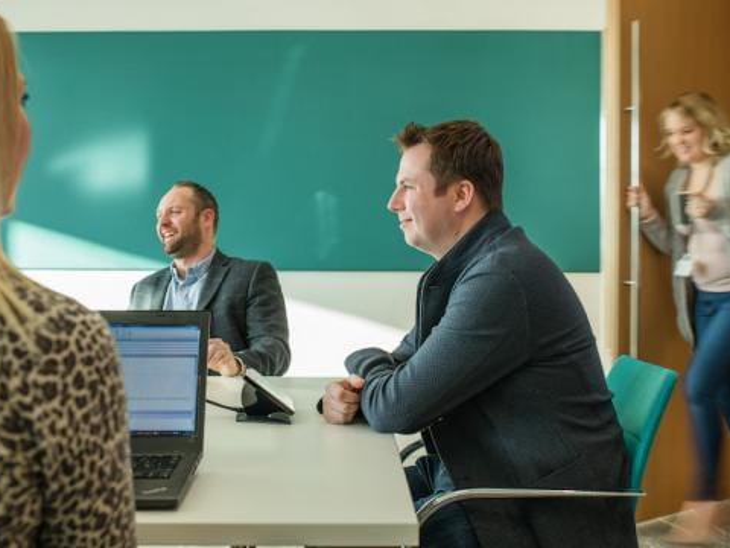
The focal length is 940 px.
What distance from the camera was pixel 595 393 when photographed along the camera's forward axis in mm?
1891

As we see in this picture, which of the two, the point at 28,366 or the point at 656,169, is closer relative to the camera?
the point at 28,366

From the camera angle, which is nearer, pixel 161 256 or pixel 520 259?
pixel 520 259

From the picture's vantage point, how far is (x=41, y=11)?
15.0 feet

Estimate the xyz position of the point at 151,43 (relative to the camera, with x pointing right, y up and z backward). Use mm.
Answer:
(-1033, 1114, -4566)

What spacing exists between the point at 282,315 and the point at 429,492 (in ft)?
3.93

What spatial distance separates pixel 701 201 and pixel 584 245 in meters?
1.09

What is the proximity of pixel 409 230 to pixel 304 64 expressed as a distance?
2517 millimetres

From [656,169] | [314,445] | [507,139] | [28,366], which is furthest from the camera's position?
[507,139]

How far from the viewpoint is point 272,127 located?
15.0ft

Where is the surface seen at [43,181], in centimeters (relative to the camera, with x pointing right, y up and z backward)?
(-157, 45, -461)

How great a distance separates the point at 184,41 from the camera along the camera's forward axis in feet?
15.0

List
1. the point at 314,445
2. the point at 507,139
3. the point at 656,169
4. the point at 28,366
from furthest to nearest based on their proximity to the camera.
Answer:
the point at 507,139, the point at 656,169, the point at 314,445, the point at 28,366

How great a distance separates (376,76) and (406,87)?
0.51ft

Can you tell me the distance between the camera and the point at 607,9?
381cm

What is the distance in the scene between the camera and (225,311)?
3.24m

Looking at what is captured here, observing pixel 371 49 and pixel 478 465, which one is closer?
pixel 478 465

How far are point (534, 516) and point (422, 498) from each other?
1.35 ft

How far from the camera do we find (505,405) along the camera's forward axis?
1845 millimetres

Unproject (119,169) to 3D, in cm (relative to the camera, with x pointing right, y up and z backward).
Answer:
(-120, 51, -460)

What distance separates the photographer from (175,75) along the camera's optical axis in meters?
4.58

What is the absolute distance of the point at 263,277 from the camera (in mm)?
3265

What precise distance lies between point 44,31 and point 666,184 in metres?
2.99
